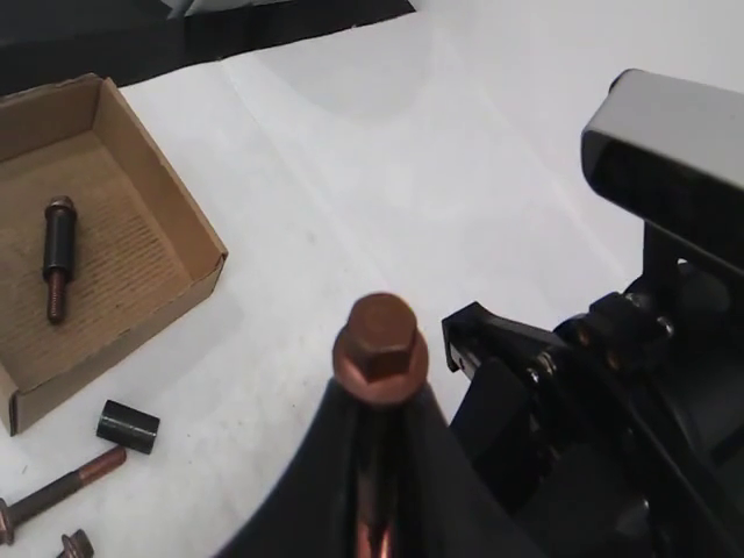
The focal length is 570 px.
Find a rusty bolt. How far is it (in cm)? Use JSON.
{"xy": [380, 353], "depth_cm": 9.7}
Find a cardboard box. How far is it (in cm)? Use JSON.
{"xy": [151, 256], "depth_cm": 38.2}
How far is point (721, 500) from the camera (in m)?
0.140
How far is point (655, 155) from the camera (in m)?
0.144
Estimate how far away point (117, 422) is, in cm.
30.6
